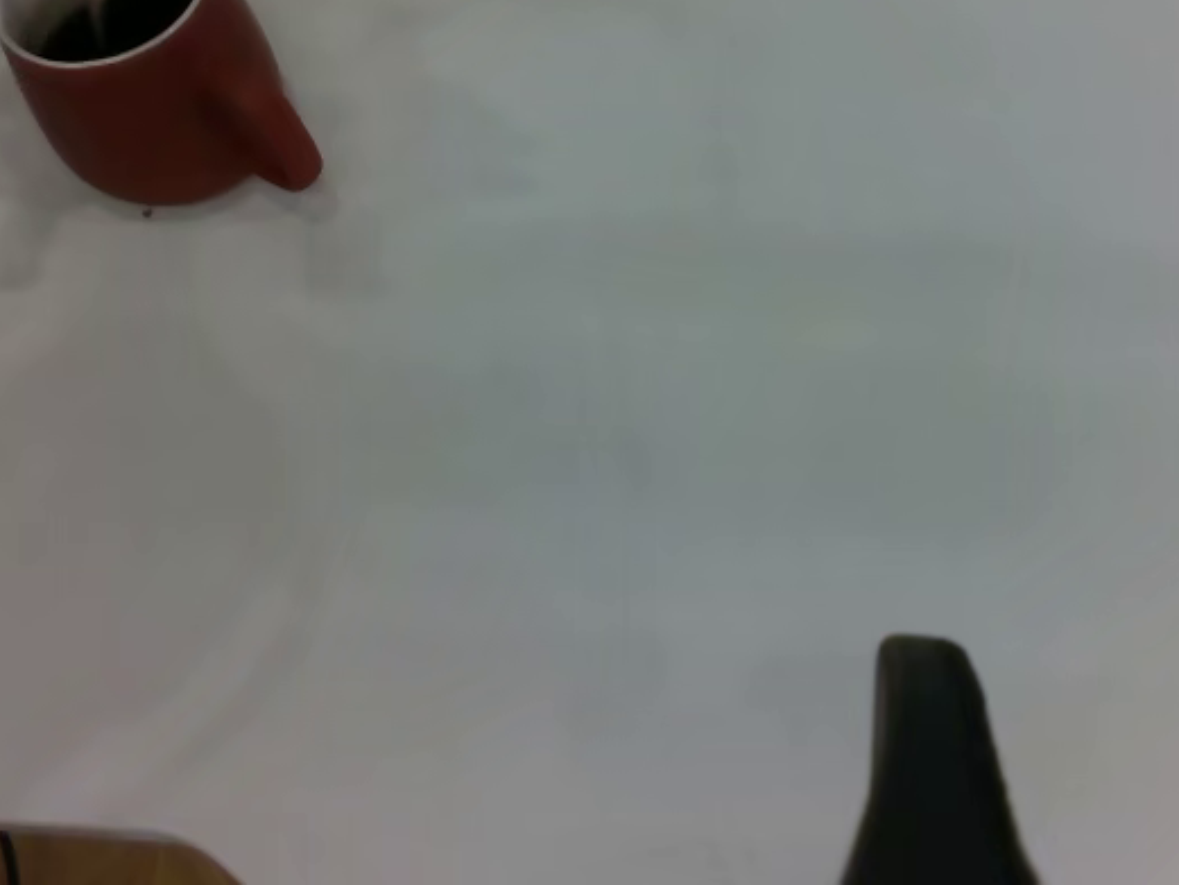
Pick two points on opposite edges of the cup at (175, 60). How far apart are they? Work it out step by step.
Actual span ≈ 9.5 cm
Opposite edges: (41, 128), (253, 22)
Span in pixels = √((253 − 41)² + (128 − 22)²) = 237 px
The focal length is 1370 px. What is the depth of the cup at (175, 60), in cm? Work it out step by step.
Depth = focal length × actual span ÷ span in pixels = 1370 × 9.5 ÷ 237 = 54.9 cm
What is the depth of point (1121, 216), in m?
0.573
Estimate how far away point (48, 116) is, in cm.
54.4
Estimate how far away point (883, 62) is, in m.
0.613
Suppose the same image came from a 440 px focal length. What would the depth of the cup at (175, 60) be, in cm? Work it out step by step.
Depth = focal length × actual span ÷ span in pixels = 440 × 9.5 ÷ 237 = 17.6 cm
